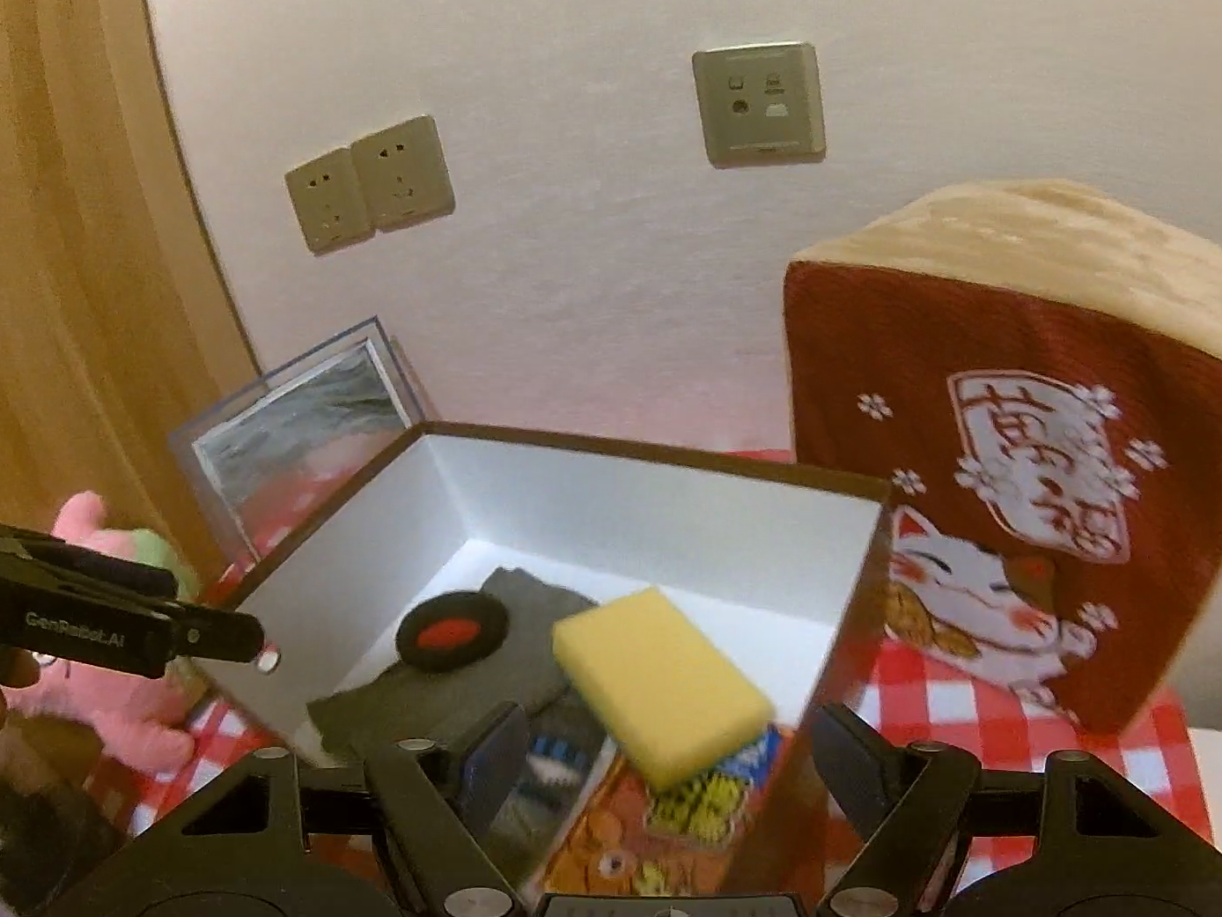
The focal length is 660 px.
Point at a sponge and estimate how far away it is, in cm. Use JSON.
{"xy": [664, 692], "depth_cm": 33.7}
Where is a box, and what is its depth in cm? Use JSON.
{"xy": [771, 557], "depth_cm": 38.7}
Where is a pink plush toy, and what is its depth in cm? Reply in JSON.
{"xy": [136, 716], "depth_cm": 36.4}
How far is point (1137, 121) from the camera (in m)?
0.307
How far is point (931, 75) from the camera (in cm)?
33.8
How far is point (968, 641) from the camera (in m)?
0.337
